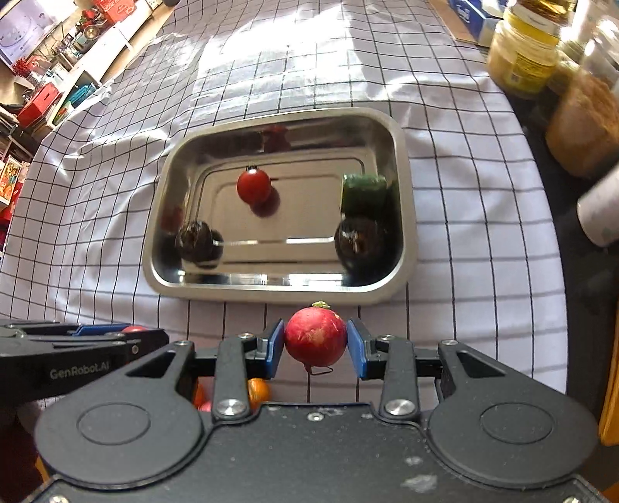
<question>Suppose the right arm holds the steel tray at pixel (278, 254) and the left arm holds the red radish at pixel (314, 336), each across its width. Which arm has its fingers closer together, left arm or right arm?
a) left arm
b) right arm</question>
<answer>a)</answer>
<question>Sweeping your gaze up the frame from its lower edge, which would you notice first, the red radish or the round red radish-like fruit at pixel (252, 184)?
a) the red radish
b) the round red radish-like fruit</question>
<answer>a)</answer>
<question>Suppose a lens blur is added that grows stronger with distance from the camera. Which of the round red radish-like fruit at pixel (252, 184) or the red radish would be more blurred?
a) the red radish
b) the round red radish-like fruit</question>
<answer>b)</answer>
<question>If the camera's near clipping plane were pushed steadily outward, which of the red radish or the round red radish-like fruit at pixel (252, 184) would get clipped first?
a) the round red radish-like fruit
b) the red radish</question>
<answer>b)</answer>
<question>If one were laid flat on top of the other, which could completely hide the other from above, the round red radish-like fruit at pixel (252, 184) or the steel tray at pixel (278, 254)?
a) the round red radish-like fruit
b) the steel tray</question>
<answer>b)</answer>
